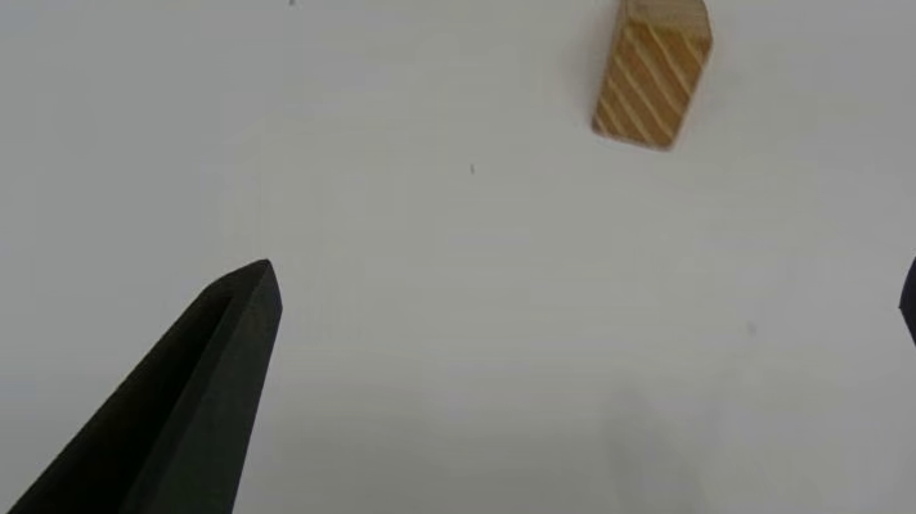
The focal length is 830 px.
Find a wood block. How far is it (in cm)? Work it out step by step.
Location: (664, 30)
Endpoints: (610, 56), (699, 78)
Size in pixels = sqrt((699 - 610)**2 + (78 - 56)**2) = 92 px
Physical size ~ 2.5 cm
Depth = focal length * physical size / size in pixels = 830 * 2.5 / 92 = 22.6 cm
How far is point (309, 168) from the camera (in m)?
0.232
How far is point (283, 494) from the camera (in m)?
0.226
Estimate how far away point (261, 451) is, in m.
0.227
